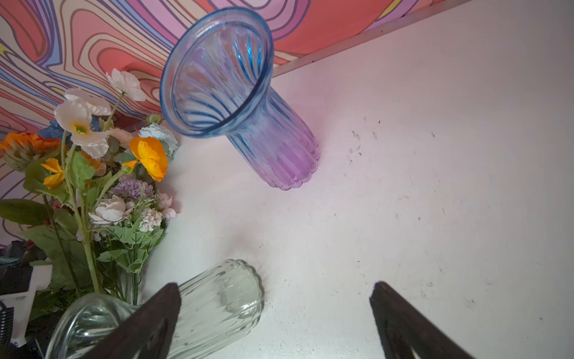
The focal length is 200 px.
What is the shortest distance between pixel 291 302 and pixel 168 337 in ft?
0.847

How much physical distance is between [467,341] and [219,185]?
15.78 inches

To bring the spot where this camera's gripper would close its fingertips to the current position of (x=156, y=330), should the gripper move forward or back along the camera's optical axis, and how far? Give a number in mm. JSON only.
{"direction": "back", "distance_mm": 20}

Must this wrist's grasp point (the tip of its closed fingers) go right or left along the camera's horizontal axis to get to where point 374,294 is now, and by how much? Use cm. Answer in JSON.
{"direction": "right", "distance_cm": 4.8}

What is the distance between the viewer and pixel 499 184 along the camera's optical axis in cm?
24.5

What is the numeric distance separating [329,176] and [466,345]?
241 mm

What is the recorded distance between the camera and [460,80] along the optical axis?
0.283m

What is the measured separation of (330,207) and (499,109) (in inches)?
9.70

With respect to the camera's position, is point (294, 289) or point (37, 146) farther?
point (37, 146)

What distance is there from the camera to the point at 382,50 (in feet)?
1.096

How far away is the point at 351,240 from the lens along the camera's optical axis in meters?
0.291

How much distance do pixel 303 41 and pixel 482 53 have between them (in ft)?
0.879

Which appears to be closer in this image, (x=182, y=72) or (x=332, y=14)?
(x=182, y=72)

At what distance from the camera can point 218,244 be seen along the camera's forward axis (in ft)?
1.210

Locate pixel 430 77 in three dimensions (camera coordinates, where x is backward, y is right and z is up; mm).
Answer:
(-298, 232, 141)

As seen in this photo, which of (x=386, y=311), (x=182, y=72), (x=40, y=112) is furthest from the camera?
(x=40, y=112)

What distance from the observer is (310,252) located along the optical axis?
1.010 ft

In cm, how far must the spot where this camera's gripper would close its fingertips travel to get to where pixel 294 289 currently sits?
23.9

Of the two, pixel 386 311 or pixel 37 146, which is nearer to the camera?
pixel 386 311

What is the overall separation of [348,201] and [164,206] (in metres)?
0.347

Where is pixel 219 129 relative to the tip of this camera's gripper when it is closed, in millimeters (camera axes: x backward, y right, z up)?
(-45, -37, 83)

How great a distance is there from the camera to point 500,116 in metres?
0.258

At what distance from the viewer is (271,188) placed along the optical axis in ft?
1.163

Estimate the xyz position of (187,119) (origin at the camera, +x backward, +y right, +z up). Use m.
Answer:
(-0.162, -0.070, 0.045)

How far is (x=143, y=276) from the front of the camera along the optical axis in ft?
1.370

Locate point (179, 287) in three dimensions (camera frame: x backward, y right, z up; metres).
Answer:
(-0.377, -0.179, -0.190)

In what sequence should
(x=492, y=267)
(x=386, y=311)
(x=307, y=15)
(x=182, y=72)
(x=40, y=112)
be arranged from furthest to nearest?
(x=40, y=112) → (x=307, y=15) → (x=492, y=267) → (x=182, y=72) → (x=386, y=311)
